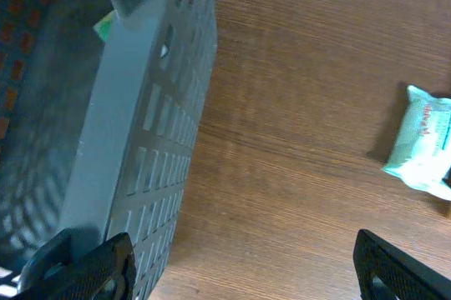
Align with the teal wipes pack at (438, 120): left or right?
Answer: The teal wipes pack at (438, 120)? right.
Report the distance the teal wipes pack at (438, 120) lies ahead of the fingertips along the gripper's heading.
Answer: 23 centimeters more.
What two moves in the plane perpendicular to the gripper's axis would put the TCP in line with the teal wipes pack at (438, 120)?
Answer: Move the gripper 23 centimeters right and 3 centimeters down.
